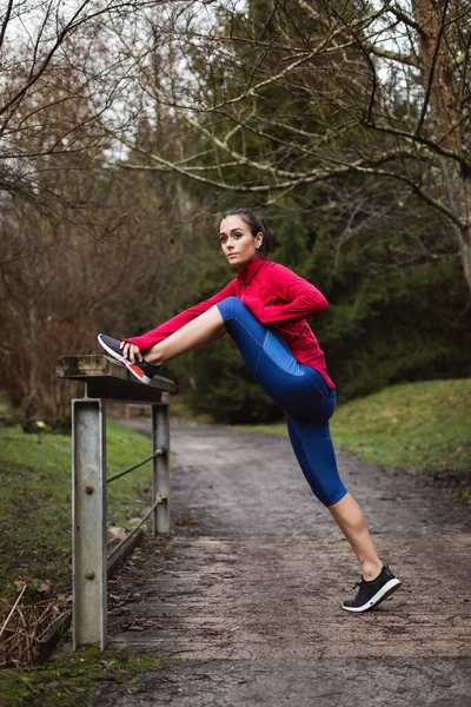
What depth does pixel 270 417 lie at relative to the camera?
83.3 feet

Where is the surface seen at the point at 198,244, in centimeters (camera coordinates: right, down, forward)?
(-122, -357, 2558)

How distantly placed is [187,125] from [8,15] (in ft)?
13.6

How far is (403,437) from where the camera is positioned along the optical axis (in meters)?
16.1

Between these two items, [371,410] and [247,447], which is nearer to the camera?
[247,447]

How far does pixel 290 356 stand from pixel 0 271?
4.71 metres

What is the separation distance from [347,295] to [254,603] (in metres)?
21.1

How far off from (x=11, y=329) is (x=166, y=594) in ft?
43.7

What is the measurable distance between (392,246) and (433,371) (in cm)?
462

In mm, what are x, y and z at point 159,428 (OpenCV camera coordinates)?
(-638, 629, 6562)

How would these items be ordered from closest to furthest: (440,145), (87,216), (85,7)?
1. (85,7)
2. (87,216)
3. (440,145)

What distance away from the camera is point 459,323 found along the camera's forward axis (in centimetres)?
2511

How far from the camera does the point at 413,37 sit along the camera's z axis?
20.7ft

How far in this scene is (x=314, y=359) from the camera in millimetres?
3775

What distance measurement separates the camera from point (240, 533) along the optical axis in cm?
724

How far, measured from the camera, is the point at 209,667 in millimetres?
3092

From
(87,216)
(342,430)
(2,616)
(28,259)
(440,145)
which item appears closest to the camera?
(2,616)

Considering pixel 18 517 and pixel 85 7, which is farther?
pixel 18 517

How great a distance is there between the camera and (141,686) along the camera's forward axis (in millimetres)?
2904

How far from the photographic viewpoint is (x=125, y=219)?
6.13 metres

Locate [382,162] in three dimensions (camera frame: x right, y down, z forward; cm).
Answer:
(154, -201, 819)

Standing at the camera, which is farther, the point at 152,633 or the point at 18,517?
the point at 18,517

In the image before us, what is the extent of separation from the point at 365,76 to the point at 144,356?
346cm
